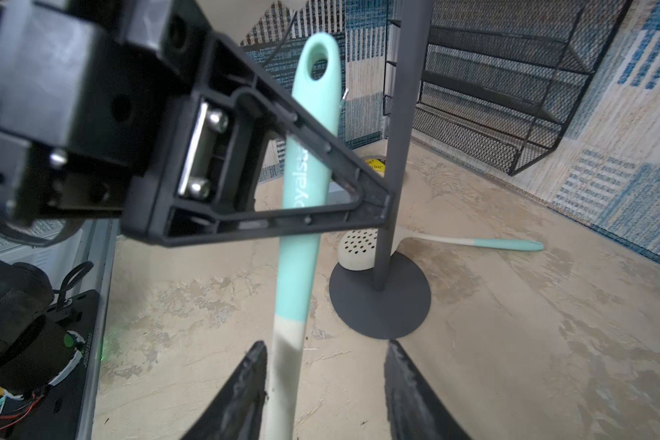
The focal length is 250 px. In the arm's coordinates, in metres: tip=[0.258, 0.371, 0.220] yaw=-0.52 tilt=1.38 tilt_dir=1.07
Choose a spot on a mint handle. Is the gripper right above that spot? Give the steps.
Mint handle: pixel (297, 273)
Spot straight below the gripper: below the image
Error right in the image ≈ -0.011 m
Error up in the image ≈ 0.024 m
Image right, in the arm's axes = (cos(yaw), sin(yaw)) = (cos(-0.52), sin(-0.52)) = (0.868, -0.497)
Image up, in the arm's axes = (-sin(yaw), cos(yaw)) = (0.497, 0.868)
Move = error right · image right + error up · image up = -0.011 · (0.868, -0.497) + 0.024 · (0.497, 0.868) = (0.002, 0.026) m
New position = tip + move = (0.258, 0.371) + (0.002, 0.026) = (0.260, 0.397) m
Length of the move = √(0.002² + 0.026²) = 0.026 m
Lined up (within 0.02 m)? 0.026 ≥ 0.02, so no
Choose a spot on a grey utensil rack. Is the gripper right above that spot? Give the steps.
Grey utensil rack: pixel (397, 152)
Spot straight below the gripper: below the image
Error right in the image ≈ 0.061 m
Error up in the image ≈ 0.164 m
Image right, in the arm's axes = (cos(yaw), sin(yaw)) = (cos(-0.52), sin(-0.52)) = (0.868, -0.497)
Image up, in the arm's axes = (-sin(yaw), cos(yaw)) = (0.497, 0.868)
Move = error right · image right + error up · image up = 0.061 · (0.868, -0.497) + 0.164 · (0.497, 0.868) = (0.134, 0.112) m
New position = tip + move = (0.258, 0.371) + (0.134, 0.112) = (0.392, 0.483) m
Length of the move = √(0.134² + 0.112²) = 0.175 m
Lined up (within 0.02 m)? 0.175 ≥ 0.02, so no
